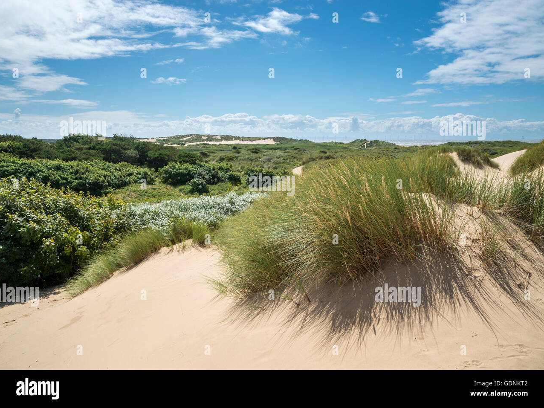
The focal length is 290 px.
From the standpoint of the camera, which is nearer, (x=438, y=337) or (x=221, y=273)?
(x=438, y=337)

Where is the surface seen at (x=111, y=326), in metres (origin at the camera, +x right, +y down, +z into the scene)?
(-2.59, 1.98, 4.72)

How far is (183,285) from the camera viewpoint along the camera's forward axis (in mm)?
5570

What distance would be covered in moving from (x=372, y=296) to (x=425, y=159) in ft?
9.83

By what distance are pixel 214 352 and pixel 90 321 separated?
10.4 feet

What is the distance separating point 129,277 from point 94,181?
17493 mm

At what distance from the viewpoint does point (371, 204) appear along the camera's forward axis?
3.37 metres

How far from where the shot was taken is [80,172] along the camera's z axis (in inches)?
837

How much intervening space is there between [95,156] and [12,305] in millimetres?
26068

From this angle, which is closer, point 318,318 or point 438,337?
point 438,337

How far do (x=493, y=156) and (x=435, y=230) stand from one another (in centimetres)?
2073

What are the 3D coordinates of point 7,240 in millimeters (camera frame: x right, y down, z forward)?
(-6362, 871, 7020)

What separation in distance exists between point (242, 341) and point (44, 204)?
7.83 m

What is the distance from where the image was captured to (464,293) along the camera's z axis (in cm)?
284

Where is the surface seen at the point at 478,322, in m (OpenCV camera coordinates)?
(1.82, 1.04, 2.57)

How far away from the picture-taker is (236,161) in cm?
3375

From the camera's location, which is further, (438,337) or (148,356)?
(148,356)

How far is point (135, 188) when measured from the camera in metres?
21.4

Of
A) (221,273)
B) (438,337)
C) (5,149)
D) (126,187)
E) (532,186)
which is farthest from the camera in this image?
(5,149)

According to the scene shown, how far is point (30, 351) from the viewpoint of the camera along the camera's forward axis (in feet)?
15.1

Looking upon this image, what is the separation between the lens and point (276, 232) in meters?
4.04

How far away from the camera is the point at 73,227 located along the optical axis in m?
7.97

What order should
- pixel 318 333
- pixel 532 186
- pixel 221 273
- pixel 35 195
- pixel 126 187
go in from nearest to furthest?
pixel 318 333
pixel 532 186
pixel 221 273
pixel 35 195
pixel 126 187
